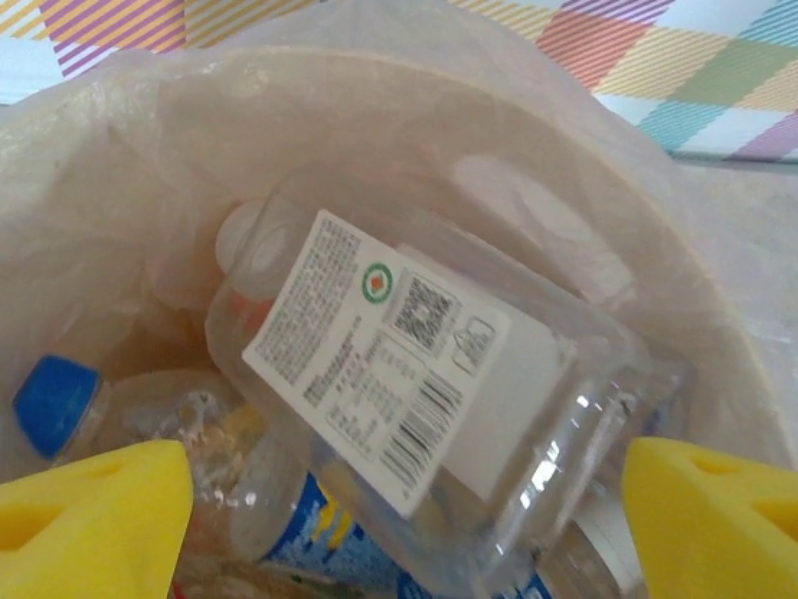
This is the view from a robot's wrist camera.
Moving straight along its axis, the tool tip reaches the level of the blue cap after 2.7 inches.
The left/right gap between the gripper fingers and the blue cap measures 4.3 inches to the left.
